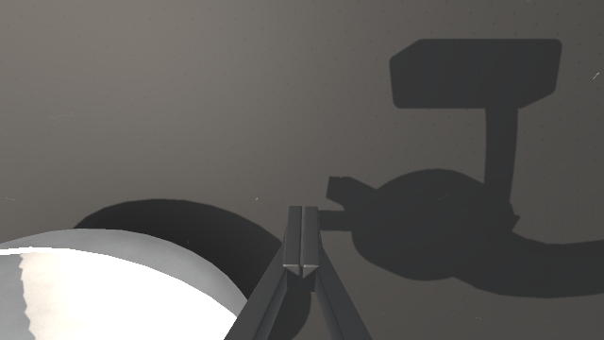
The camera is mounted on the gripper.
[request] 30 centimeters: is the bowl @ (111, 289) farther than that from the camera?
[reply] nope
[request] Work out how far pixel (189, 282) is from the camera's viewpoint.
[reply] 12.1 centimeters
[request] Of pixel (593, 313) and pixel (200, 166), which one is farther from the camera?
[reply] pixel (593, 313)
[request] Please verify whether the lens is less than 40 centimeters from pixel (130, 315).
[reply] yep
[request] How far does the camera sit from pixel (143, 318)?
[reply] 21.1 centimeters
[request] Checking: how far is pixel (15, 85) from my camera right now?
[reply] 13.1 centimeters
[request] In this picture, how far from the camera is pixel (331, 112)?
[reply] 13.6 centimeters
